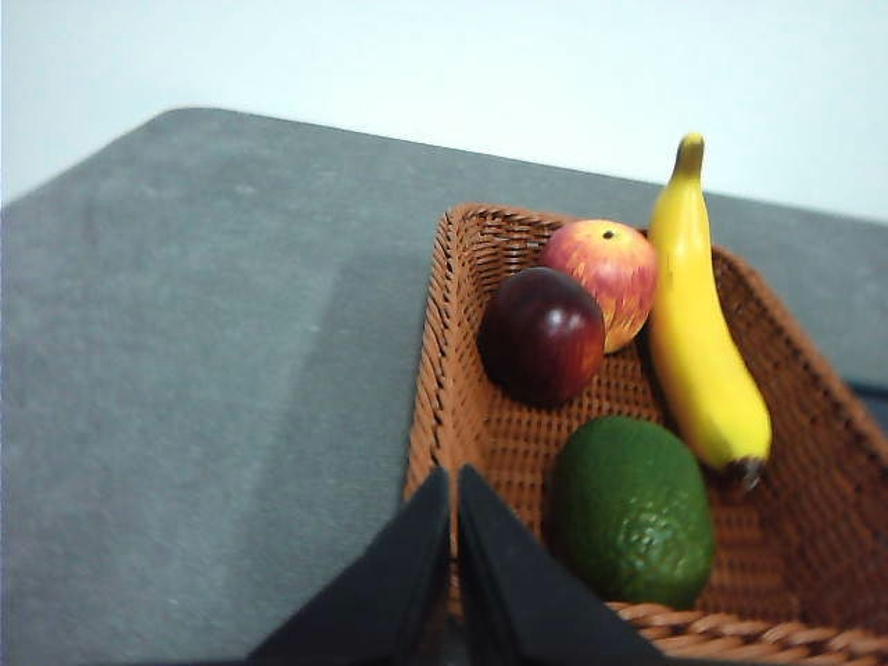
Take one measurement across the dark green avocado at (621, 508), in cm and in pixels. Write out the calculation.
True span ~ 6.0 cm
Opposite edges: (546, 499), (711, 520)
Span in the image = sqrt((711 - 546)**2 + (520 - 499)**2) = 166 px
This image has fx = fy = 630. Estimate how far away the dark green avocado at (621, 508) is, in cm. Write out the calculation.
Distance = focal length * true span / span in the image = 630 * 6.0 / 166 = 22.8 cm
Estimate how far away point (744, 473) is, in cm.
27.2
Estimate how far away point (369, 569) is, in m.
0.084
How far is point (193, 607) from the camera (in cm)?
21.5
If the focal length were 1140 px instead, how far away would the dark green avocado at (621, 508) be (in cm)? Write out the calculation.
Distance = focal length * true span / span in the image = 1140 * 6.0 / 166 = 41.2 cm
